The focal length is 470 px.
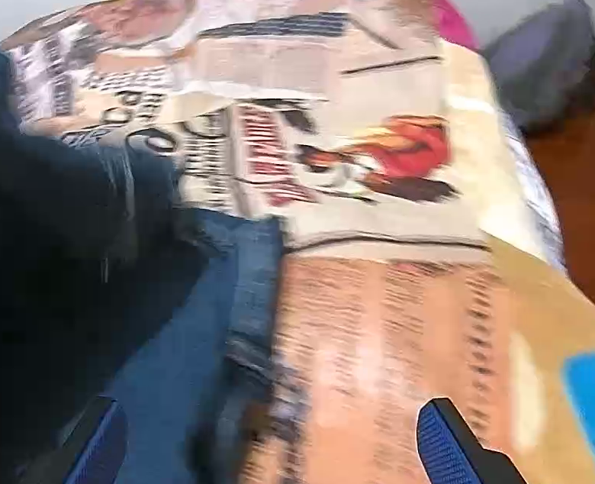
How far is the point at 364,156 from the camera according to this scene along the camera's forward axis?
0.462 m

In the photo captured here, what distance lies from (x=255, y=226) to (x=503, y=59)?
3.921 ft

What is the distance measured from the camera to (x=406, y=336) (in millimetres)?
230

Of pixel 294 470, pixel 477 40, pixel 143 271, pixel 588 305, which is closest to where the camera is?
pixel 294 470

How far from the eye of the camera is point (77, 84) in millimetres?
564

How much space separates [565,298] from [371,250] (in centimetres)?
14.1

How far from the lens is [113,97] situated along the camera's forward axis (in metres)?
0.553

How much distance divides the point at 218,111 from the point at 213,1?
0.860ft

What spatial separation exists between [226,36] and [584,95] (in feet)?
3.748

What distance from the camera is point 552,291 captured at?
11.04 inches

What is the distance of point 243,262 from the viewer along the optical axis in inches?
9.75

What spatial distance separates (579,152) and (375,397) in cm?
127.4

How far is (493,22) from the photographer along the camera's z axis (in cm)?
131.2

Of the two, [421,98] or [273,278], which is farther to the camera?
[421,98]

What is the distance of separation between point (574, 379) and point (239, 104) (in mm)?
441

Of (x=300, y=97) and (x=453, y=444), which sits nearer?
(x=453, y=444)

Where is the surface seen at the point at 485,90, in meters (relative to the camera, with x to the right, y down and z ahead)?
(0.253, -0.207, 0.576)

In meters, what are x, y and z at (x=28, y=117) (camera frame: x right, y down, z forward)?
(-0.346, -0.172, 0.529)

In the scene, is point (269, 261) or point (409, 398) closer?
point (409, 398)

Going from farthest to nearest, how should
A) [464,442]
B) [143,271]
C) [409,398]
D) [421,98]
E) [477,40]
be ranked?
[477,40] → [421,98] → [143,271] → [409,398] → [464,442]

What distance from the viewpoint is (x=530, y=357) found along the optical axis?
0.758 feet

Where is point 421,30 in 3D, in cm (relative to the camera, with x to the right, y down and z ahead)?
(17.3, -29.5, 59.1)

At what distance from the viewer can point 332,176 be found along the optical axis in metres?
0.425
